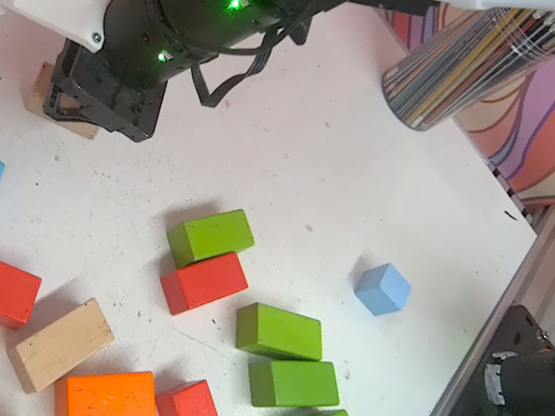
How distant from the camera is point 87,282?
0.35 m

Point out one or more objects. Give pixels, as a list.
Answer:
- plain wooden block [38,89]

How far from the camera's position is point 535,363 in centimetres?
54.2

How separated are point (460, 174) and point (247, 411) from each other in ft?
1.34

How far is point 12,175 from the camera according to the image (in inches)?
13.11

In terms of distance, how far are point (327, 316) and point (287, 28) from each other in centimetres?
28.3

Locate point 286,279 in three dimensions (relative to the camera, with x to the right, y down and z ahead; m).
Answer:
(0.002, 0.058, 0.463)

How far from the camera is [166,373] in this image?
365mm

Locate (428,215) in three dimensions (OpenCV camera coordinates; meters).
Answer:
(0.152, 0.005, 0.616)

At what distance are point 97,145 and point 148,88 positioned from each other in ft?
0.33

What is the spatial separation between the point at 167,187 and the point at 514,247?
1.484 ft

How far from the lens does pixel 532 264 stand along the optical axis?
699 millimetres

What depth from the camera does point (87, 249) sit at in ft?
1.16

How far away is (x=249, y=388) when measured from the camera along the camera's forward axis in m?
0.40

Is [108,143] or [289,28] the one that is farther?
[108,143]

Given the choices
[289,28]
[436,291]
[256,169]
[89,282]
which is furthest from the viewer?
[436,291]

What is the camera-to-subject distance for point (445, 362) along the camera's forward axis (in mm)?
553

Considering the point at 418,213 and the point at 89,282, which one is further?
the point at 418,213
